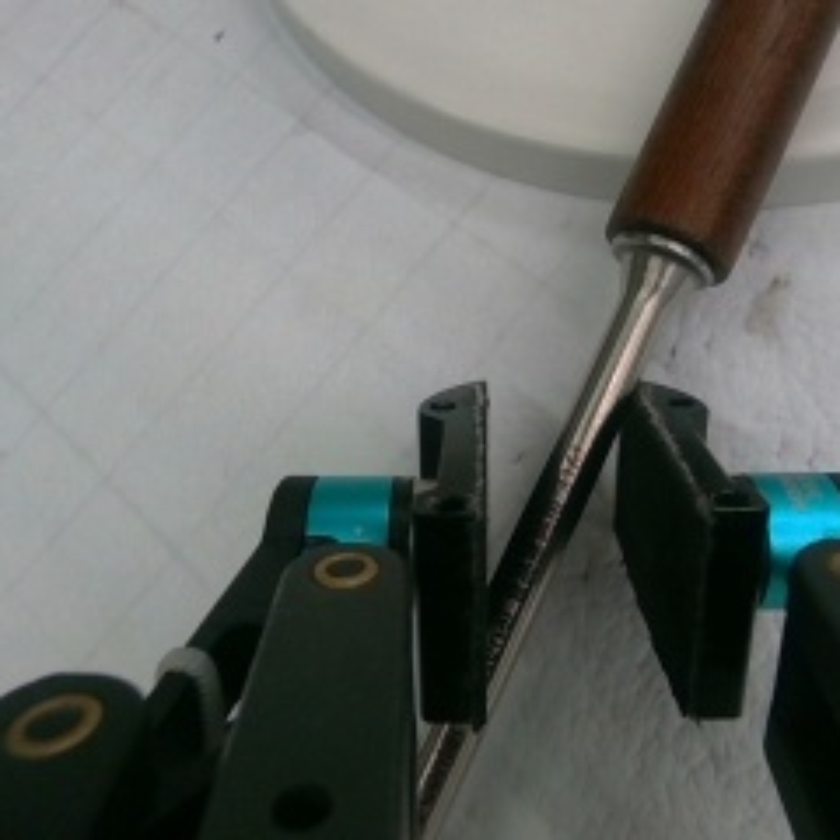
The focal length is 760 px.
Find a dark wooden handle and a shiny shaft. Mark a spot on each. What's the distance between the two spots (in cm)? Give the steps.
Dark wooden handle: at (694, 190), depth ~ 8.4 cm
Shiny shaft: at (663, 267), depth ~ 8.7 cm
Gap across the image ~ 0.8 cm
Depth gap = 8.7 - 8.4 = 0.3 cm
Straight-line distance = sqrt(gap across the image**2 + depth gap**2) = sqrt(0.8**2 + 0.3**2) = 0.9 cm
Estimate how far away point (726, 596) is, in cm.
7.0
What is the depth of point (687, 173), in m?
0.08
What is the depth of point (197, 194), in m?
0.14
